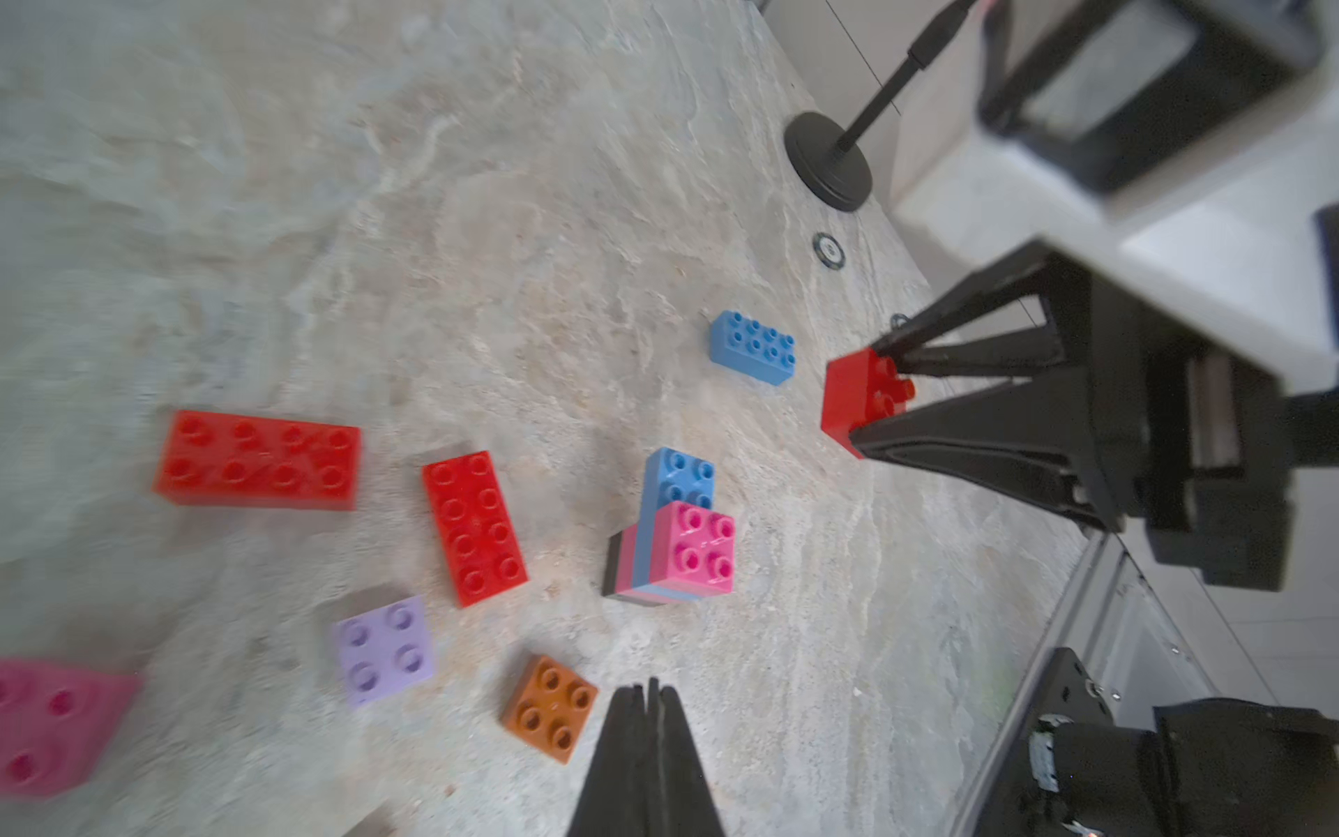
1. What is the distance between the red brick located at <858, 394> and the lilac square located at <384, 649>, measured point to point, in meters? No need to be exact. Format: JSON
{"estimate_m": 0.21}
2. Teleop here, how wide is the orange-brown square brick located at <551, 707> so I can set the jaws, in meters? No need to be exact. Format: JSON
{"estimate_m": 0.03}
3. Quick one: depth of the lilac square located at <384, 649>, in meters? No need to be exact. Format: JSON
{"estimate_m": 0.18}
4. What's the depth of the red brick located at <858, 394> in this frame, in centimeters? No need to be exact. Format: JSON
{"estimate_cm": 19}
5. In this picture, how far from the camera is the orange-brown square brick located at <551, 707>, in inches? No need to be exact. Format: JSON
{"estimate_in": 8}
